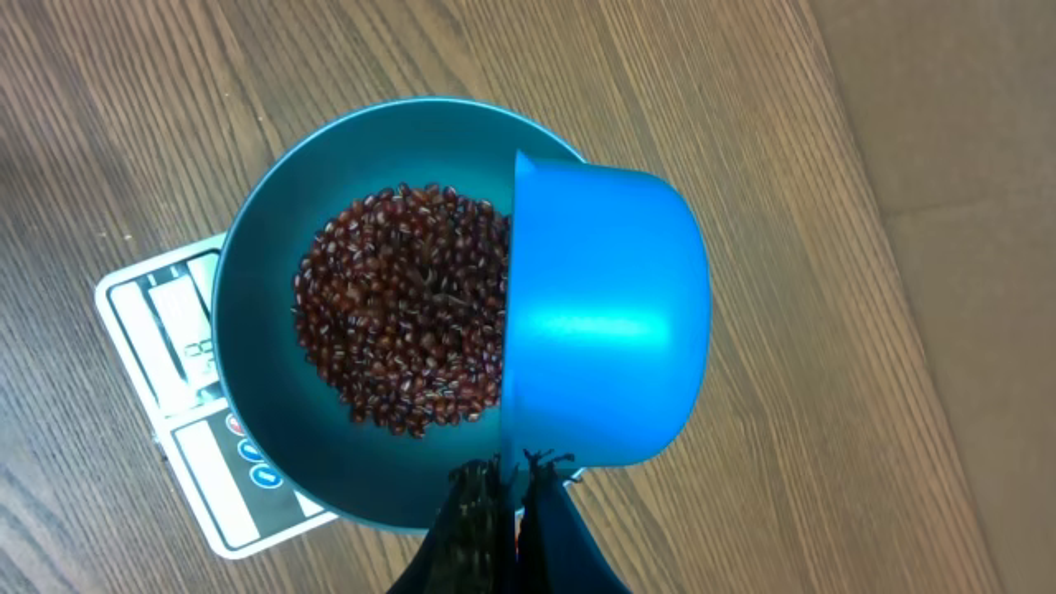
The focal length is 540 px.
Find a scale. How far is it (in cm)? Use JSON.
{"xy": [251, 510], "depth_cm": 26.3}
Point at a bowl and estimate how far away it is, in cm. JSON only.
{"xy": [446, 141], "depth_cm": 22.9}
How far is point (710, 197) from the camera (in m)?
0.36
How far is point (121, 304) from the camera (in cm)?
24.9
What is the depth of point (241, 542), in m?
0.26
